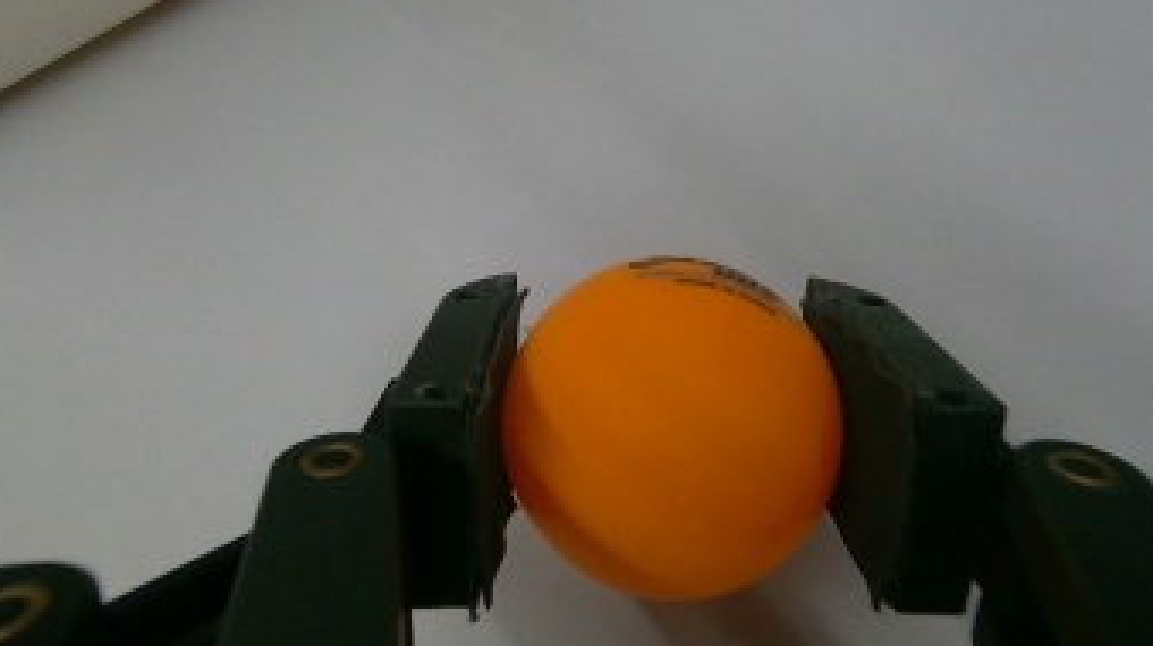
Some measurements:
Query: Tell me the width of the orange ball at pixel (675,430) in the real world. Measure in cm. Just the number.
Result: 3.3
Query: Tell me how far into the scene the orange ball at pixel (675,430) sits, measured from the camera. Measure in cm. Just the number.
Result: 6.5
